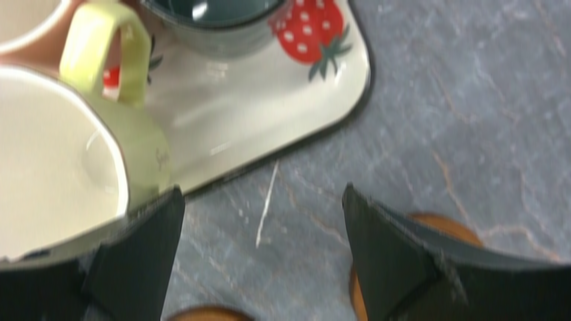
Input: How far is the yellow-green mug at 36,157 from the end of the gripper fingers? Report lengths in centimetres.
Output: 10.1 centimeters
